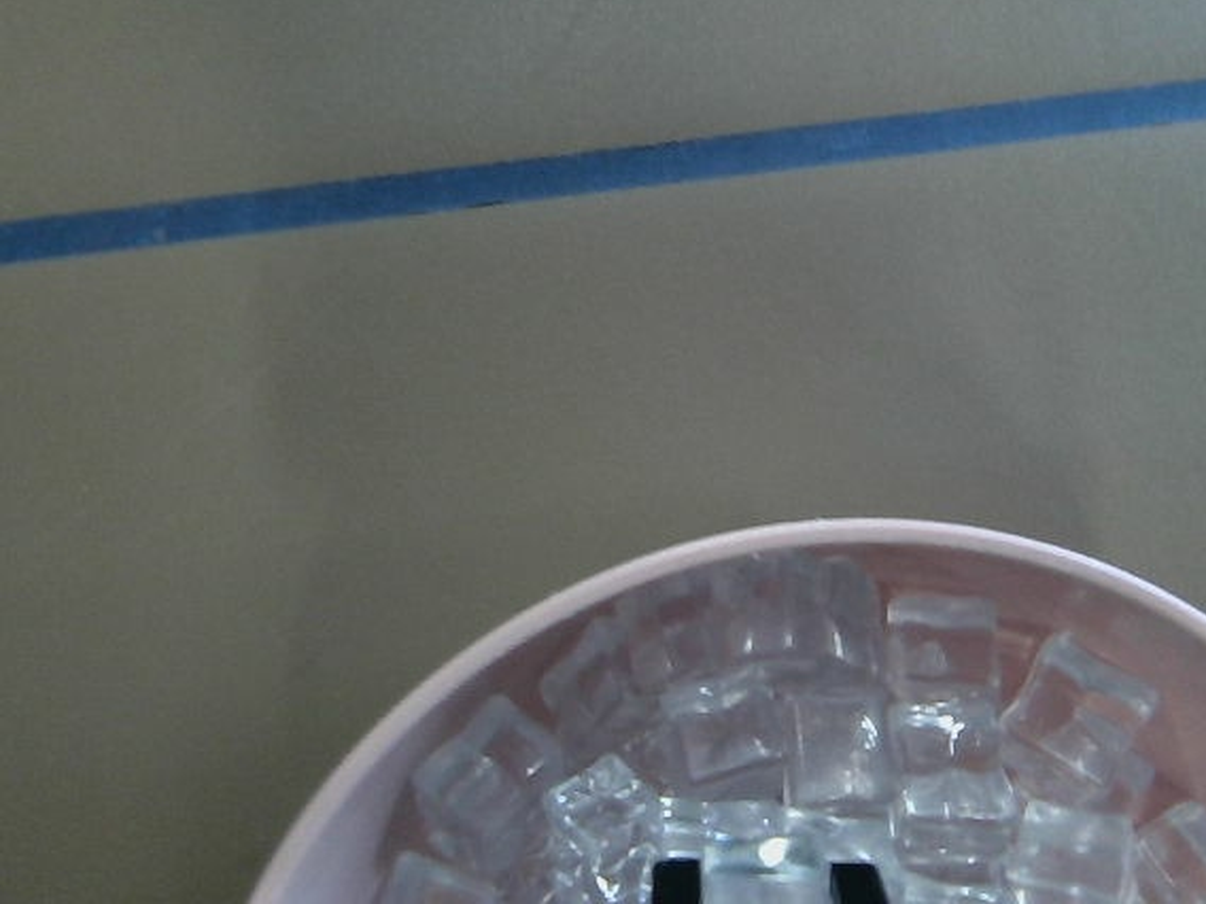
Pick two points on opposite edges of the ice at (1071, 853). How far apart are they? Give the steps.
Actual size ≈ 2.4 cm
Edges: (1011, 853), (1132, 853)
Size in pixels = 1132 - 1011 = 121 px
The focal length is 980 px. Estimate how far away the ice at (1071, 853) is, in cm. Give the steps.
Depth = focal length · actual size / size in pixels = 980 · 2.4 / 121 = 19.4 cm
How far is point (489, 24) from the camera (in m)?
0.239
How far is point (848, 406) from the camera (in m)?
0.247
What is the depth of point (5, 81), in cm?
23.2
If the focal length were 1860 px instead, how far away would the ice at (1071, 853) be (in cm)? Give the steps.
Depth = focal length · actual size / size in pixels = 1860 · 2.4 / 121 = 36.9 cm
